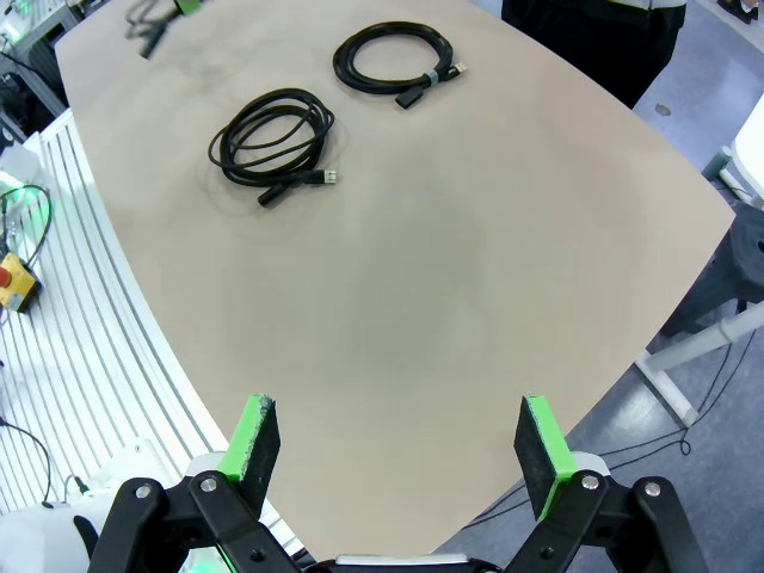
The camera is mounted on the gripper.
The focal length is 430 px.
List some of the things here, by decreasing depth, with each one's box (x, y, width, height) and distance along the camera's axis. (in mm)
coiled black cable: [333, 21, 133, 88]; 467 mm
coiled black cable: [208, 88, 129, 119]; 461 mm

